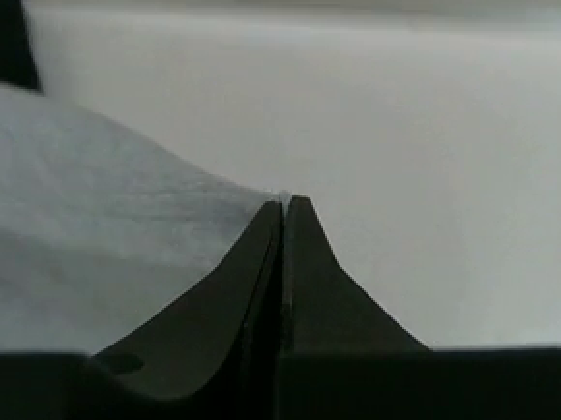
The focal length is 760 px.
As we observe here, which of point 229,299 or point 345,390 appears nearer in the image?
point 345,390

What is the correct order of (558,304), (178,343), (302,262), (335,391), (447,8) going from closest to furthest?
1. (335,391)
2. (178,343)
3. (302,262)
4. (558,304)
5. (447,8)

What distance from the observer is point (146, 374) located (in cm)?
7.4

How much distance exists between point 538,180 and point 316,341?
0.471 meters

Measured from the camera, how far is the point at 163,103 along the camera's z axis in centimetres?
62.8

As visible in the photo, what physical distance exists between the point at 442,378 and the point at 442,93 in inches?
21.53

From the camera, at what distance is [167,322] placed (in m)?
0.092

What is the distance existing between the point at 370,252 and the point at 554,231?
0.125 m

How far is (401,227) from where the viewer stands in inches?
21.16

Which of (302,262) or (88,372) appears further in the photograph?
(302,262)

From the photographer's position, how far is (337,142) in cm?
57.2

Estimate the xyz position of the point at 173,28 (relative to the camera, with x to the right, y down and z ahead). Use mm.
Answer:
(-93, -157, 650)

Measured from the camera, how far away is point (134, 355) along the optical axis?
0.264ft

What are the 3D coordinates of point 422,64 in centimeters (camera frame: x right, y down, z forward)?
(10.9, -11.1, 57.3)

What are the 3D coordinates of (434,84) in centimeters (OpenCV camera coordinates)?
(11.6, -9.5, 56.5)

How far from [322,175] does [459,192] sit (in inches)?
4.00

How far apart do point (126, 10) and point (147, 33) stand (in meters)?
0.035

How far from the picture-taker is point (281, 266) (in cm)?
11.4

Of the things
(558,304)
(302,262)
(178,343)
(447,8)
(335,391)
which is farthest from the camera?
(447,8)

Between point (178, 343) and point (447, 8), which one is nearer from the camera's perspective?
point (178, 343)

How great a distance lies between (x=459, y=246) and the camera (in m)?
0.522

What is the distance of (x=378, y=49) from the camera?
1.927ft

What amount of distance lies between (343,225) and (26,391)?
0.519 meters
